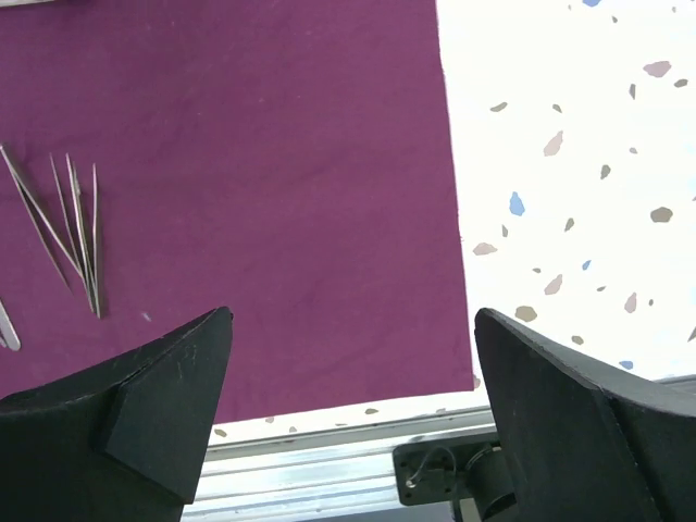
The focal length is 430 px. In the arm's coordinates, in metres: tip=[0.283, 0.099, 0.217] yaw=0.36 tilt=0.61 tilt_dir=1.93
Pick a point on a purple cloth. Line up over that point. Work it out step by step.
Purple cloth: at (264, 136)
Spot straight below the gripper: (355, 222)
Gap right in the image ≈ -0.069 m
Gap up in the image ≈ 0.068 m
Image right, in the arm's axes = (cos(yaw), sin(yaw)) = (cos(0.36), sin(0.36)) = (0.936, 0.352)
Image up, in the arm's axes = (-sin(yaw), cos(yaw)) = (-0.352, 0.936)
Move = gap right × image right + gap up × image up = -0.069 × (0.936, 0.352) + 0.068 × (-0.352, 0.936) = (-0.089, 0.039) m
Goal = tip + move = (0.283, 0.099) + (-0.089, 0.039) = (0.194, 0.138) m
Length of the move = √((-0.089)² + 0.039²) = 0.097 m
Lined up before the move (within 0.02 m)? 0.097 ≥ 0.02, so no
